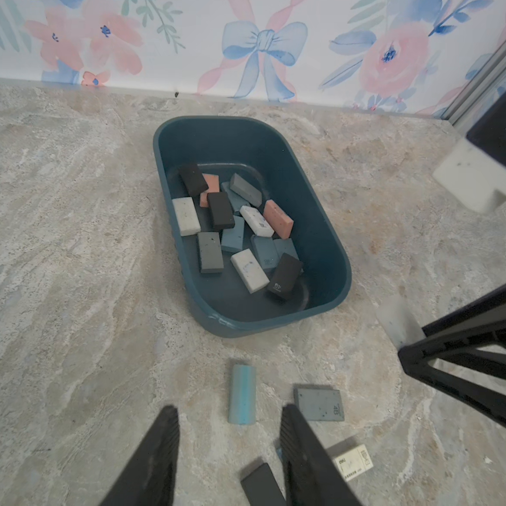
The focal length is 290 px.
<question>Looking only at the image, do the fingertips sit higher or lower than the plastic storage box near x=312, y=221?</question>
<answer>lower</answer>
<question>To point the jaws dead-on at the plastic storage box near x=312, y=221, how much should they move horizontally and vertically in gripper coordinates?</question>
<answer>right by 0.090 m and down by 0.031 m</answer>
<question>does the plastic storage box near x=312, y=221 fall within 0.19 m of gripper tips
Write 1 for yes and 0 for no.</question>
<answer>0</answer>
